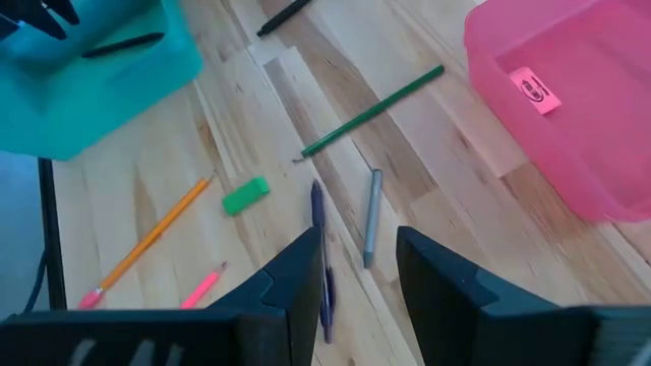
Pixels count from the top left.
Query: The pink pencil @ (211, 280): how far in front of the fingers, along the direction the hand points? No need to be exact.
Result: 17 cm forward.
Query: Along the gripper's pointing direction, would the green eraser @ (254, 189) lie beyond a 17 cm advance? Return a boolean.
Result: True
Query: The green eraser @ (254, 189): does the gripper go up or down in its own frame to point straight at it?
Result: In the gripper's own frame, the vertical direction toward the green eraser @ (254, 189) is down.
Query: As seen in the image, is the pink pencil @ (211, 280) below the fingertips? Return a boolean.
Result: True.
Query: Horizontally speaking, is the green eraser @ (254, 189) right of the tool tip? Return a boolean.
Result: False
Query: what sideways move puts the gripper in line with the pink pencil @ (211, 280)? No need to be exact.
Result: For the pink pencil @ (211, 280): 13 cm to the left.
